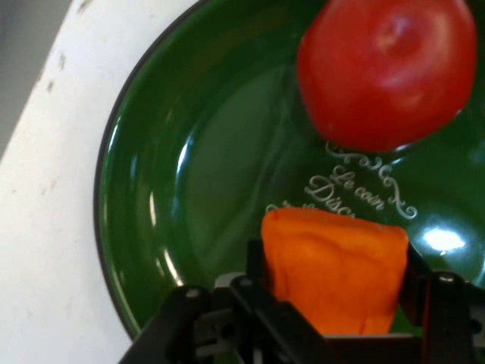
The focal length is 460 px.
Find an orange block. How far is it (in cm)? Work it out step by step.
Position in the image: (334, 277)
Opposite edges: (266, 259), (400, 289)
Apparent size = √((400 − 266)² + (289 − 259)²) = 137 px
Real size ≈ 4.5 cm
Depth = focal length × real size / apparent size = 460 × 4.5 / 137 = 15.1 cm
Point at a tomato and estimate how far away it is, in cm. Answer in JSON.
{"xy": [387, 68], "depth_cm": 16.8}
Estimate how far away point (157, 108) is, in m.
0.237
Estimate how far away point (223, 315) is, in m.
0.129
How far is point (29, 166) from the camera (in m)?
0.270
